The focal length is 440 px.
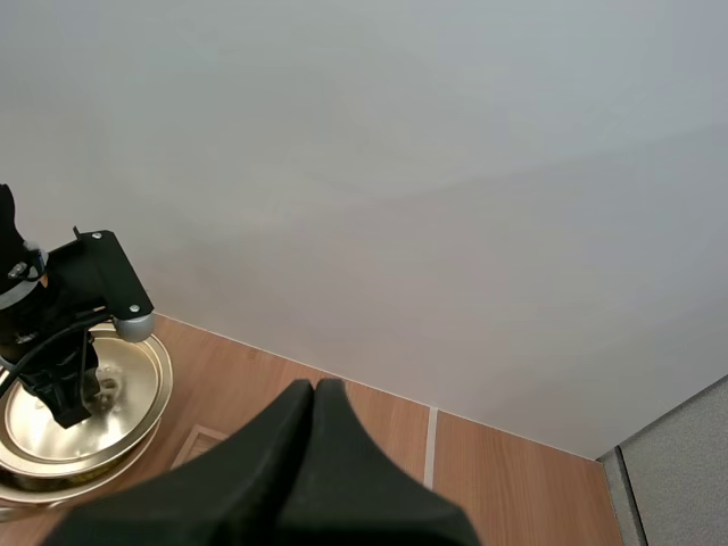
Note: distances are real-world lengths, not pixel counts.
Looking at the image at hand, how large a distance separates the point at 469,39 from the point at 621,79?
0.115 metres

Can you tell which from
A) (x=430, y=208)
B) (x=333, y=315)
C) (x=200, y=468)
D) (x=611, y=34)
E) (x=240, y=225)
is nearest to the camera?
(x=200, y=468)

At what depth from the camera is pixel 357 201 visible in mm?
436

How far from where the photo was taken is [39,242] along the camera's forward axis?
0.584 m

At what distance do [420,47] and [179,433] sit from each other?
0.482 m

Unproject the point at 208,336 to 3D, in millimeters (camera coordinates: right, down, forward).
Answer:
(-226, 84, 629)

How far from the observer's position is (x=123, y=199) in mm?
501

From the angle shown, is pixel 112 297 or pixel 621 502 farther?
pixel 621 502

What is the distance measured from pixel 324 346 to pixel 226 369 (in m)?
0.137

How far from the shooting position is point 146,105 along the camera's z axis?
414 millimetres

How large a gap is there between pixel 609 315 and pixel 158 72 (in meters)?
0.502

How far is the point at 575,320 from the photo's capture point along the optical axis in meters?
0.480

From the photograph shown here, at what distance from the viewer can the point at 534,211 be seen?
40.4 cm

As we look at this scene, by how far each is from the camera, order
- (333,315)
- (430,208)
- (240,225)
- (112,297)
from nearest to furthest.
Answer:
1. (112,297)
2. (430,208)
3. (240,225)
4. (333,315)

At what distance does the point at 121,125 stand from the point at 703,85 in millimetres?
500

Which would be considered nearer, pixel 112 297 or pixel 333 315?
pixel 112 297

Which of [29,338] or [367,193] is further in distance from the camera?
[367,193]

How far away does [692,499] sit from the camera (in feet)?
1.652

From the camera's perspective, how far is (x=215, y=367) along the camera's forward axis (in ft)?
1.953

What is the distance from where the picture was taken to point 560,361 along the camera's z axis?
0.527 meters

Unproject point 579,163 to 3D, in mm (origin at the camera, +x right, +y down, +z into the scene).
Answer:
(178, -96, 366)

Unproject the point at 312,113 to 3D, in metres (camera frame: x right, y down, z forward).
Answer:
(-0.048, -0.144, 0.385)

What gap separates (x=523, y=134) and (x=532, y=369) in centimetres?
30.7
